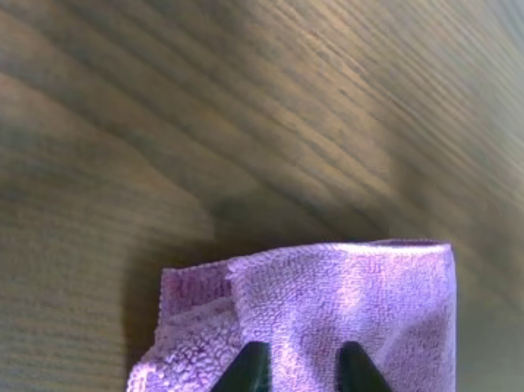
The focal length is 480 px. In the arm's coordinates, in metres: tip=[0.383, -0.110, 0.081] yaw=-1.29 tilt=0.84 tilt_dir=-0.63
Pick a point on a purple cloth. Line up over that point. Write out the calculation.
Purple cloth: pixel (311, 297)
Spot straight below the gripper: (119, 296)
Offset right in the picture ≈ 0.047 m
Offset up in the picture ≈ 0.001 m
Picture right, in the arm's axes = (cos(yaw), sin(yaw)) = (cos(-1.29), sin(-1.29)) = (0.277, -0.961)
Picture up, in the arm's axes = (-sin(yaw), cos(yaw)) = (0.961, 0.277)
Move = offset right * picture right + offset up * picture up = 0.047 * (0.277, -0.961) + 0.001 * (0.961, 0.277) = (0.014, -0.045) m
Target = tip + move = (0.383, -0.110) + (0.014, -0.045) = (0.397, -0.155) m
Distance to move = sqrt(0.014^2 + (-0.045)^2) = 0.047 m
Already lined up (within 0.02 m)? 0.047 >= 0.02, so no
